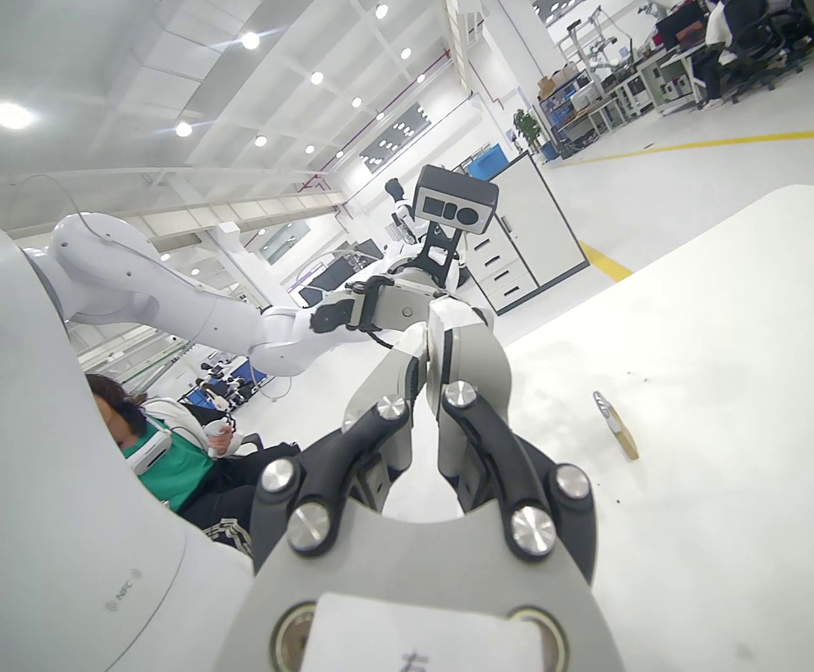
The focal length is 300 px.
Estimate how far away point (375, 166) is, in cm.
643.2
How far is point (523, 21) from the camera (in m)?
4.794
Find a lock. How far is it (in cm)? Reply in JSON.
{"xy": [616, 426], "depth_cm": 26.4}
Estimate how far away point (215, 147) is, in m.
4.112
